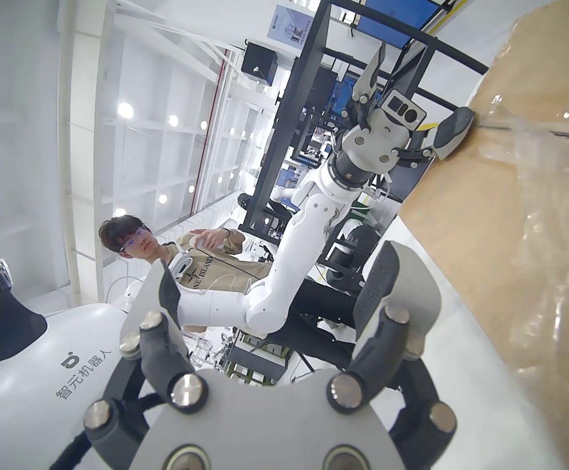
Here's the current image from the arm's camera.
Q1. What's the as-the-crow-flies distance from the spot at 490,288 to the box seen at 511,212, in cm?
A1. Roughly 5.3cm

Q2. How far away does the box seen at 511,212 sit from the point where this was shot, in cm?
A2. Roughly 13.1cm

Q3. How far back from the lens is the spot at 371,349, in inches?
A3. Roughly 2.7in

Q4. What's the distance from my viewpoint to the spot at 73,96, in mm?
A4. Roughly 2288mm

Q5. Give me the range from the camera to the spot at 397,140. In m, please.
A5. Roughly 0.248m

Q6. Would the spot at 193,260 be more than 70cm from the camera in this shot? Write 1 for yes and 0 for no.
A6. 1

